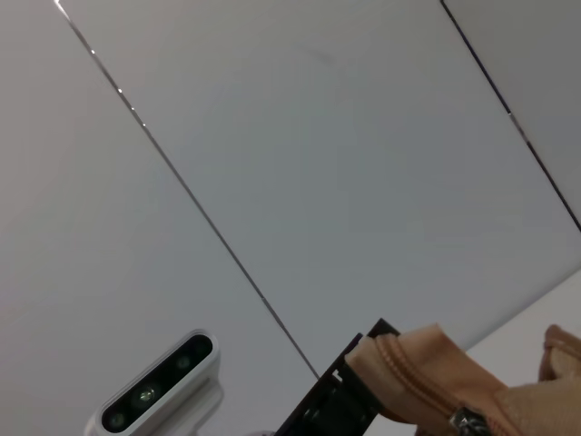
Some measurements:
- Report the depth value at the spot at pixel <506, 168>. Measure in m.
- 0.714 m
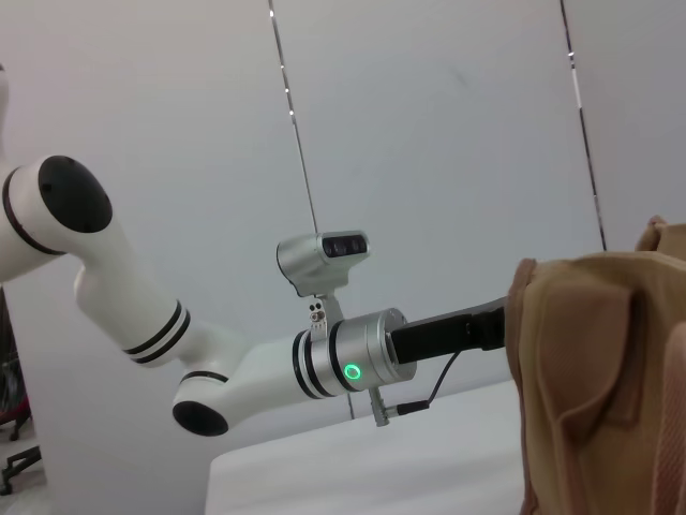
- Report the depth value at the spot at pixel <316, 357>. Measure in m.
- 0.528 m
